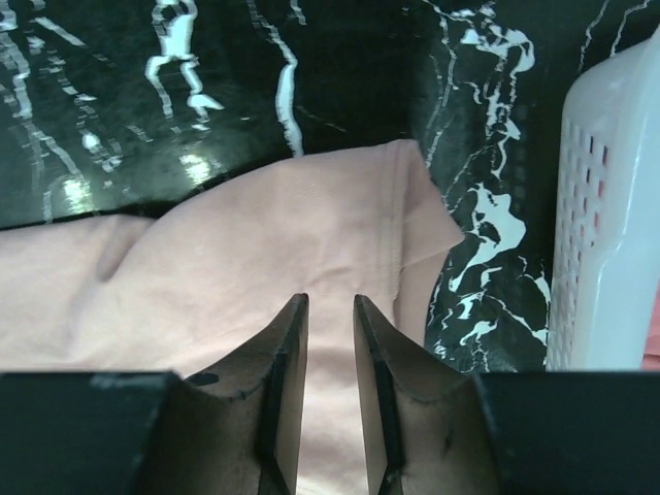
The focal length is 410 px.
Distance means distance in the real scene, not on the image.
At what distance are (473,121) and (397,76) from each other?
3.9cm

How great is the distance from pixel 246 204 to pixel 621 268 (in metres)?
0.14

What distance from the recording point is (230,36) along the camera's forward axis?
0.539ft

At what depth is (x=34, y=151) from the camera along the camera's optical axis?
0.612 ft

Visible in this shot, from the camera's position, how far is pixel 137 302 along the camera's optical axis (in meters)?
0.20

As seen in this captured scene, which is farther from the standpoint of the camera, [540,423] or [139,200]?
[139,200]

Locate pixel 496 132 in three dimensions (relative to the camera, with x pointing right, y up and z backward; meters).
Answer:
(0.072, 0.053, -0.179)

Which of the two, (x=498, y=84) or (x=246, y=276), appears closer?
(x=498, y=84)

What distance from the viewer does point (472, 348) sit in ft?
0.76

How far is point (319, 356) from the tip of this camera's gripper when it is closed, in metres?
0.09

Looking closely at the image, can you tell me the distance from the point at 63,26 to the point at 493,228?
0.686 feet

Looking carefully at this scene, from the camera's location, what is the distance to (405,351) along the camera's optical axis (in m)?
0.09

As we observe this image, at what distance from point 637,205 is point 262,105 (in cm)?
14.3

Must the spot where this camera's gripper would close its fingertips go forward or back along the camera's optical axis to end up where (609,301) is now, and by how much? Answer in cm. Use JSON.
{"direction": "back", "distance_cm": 5.5}

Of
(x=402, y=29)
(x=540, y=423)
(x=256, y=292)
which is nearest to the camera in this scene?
(x=540, y=423)

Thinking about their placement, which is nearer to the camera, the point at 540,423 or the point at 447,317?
the point at 540,423

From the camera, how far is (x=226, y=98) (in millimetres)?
175

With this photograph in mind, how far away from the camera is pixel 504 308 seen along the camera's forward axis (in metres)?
0.22

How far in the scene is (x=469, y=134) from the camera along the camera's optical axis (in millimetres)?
179

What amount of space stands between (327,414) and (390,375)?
0.588 feet

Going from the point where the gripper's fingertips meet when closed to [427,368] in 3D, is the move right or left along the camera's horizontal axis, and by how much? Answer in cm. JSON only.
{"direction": "right", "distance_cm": 2.1}

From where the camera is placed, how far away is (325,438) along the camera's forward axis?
25.0 cm

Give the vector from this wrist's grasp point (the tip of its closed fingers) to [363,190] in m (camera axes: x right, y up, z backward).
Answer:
(0.015, 0.046, -0.029)

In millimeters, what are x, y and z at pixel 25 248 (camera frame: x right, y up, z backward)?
(-158, 2, -204)

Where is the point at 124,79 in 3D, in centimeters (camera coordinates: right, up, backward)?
(-9.0, 7.4, -17.2)

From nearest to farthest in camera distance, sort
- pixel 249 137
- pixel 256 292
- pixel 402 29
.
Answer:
pixel 402 29 → pixel 249 137 → pixel 256 292

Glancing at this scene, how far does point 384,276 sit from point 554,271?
82 mm
